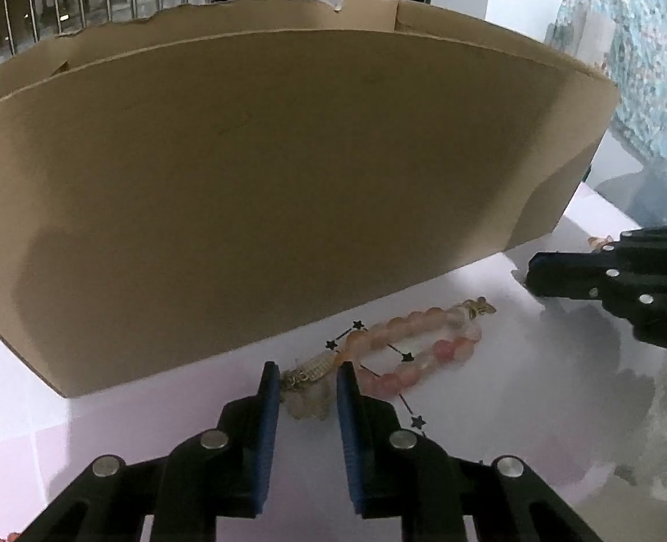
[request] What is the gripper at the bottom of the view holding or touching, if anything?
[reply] Its jaws are around one end of a beaded bracelet, but a firm grip isn't clear.
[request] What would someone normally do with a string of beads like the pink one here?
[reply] Wear it on the wrist as jewelry.
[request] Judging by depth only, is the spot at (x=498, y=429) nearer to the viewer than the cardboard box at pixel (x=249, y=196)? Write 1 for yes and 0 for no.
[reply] 0
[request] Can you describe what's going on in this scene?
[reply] A black two-fingered gripper reaches toward a pink beaded bracelet lying on a pale surface printed with dark stars and lines. A brown cardboard container stands just behind it. Part of another black mechanical piece, dotted with round metal fasteners, comes in from the right.
